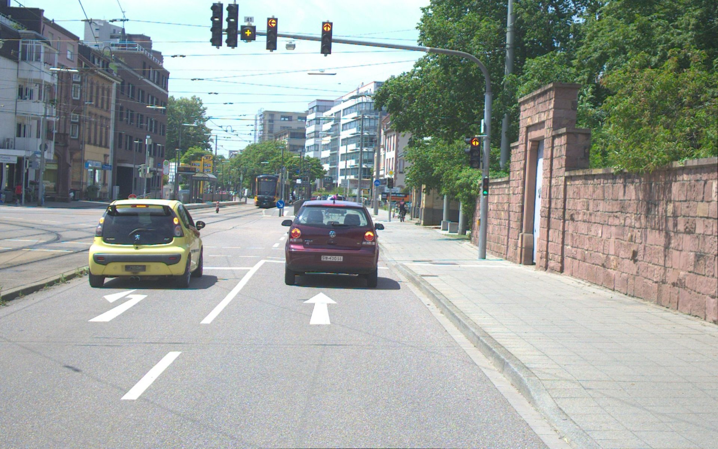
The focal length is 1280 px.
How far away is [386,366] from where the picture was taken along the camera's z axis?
38.8ft

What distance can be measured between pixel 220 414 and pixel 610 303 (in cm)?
977

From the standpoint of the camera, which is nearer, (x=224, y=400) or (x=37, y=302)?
(x=224, y=400)

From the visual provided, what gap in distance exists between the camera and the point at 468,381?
35.5ft

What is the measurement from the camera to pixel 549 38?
42.2 m

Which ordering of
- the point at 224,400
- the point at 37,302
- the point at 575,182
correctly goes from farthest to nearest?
the point at 575,182, the point at 37,302, the point at 224,400

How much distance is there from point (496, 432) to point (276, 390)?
215 centimetres

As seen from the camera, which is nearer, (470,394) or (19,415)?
(19,415)

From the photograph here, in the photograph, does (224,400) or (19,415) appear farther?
(224,400)

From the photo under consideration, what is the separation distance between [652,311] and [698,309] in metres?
0.71

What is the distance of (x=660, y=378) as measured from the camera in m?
10.4

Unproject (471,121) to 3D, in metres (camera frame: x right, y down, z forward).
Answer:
(4.27, -3.63, 47.70)

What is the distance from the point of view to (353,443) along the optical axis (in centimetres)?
800

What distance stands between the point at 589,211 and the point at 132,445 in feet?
54.7

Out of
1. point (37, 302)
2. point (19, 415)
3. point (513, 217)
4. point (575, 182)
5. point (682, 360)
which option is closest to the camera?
point (19, 415)

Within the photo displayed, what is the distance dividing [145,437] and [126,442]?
0.17 meters

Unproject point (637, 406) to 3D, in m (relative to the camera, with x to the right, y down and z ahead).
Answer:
(2.03, 1.34, 9.28)

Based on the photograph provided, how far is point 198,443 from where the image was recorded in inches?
316

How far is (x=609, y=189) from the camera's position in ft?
71.8

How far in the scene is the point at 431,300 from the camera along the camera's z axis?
1930 centimetres

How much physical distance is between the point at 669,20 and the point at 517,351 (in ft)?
71.3

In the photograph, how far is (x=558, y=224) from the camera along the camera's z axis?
1038 inches

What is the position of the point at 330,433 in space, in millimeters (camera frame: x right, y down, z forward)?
(-168, 1387, 8386)
